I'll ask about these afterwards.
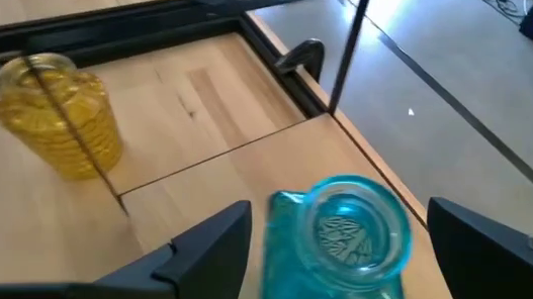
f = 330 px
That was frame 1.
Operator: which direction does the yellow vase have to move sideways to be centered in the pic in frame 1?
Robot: right
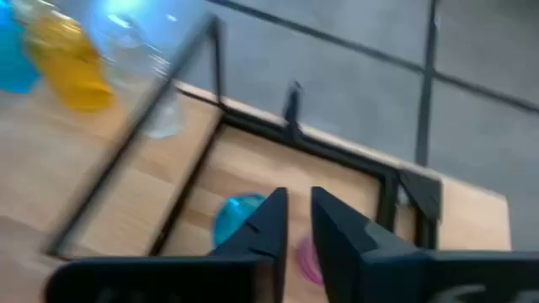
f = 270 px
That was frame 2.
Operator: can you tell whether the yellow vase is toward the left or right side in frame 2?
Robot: left
